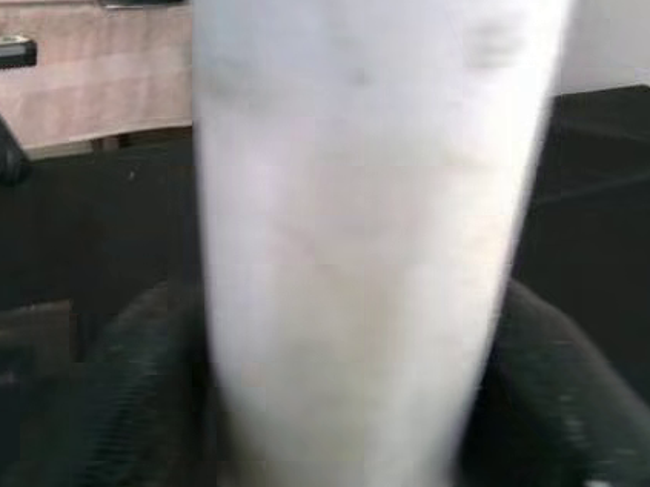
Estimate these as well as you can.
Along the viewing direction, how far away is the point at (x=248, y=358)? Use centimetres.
About 6.7 centimetres.
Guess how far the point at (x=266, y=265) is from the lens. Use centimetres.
About 6.0 centimetres.
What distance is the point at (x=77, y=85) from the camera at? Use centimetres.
About 70.6 centimetres.
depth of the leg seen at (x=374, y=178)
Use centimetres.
About 5.5 centimetres.
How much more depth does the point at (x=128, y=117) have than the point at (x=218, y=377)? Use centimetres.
About 68.2 centimetres.
